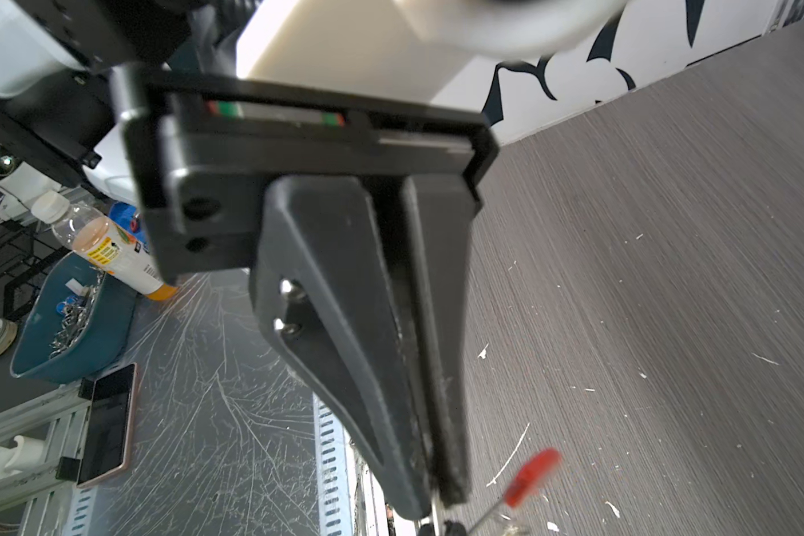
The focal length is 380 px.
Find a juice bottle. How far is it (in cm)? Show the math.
Position in the image: (82, 229)
Edges: (93, 263), (118, 226)
Apparent size = sqrt((118 - 93)**2 + (263 - 226)**2) = 45 px
Physical size ~ 6.3 cm
Depth = focal length * physical size / apparent size = 380 * 6.3 / 45 = 53.2 cm
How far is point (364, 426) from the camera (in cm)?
11.2
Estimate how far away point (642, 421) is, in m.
0.397
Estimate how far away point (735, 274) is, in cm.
43.9
